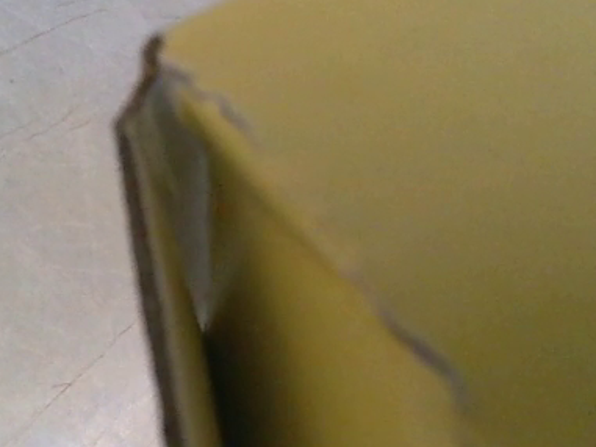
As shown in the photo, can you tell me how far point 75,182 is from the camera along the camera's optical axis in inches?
9.59

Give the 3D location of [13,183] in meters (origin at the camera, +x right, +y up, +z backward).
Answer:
(-0.107, 0.015, -0.224)

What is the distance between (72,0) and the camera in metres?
0.243

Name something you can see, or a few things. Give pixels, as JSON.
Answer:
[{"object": "yellow wall", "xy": [466, 203]}]

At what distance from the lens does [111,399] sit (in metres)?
0.254

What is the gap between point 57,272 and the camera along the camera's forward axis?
0.776 ft

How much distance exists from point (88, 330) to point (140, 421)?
1.98 inches

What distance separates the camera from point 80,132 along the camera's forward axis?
0.245 metres

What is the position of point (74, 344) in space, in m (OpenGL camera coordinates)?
(-0.091, -0.049, -0.242)

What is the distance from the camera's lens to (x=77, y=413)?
0.242m

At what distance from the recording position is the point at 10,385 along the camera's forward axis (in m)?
0.222

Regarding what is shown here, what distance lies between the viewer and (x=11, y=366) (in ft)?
0.729

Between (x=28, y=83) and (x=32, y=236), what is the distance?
5.8cm
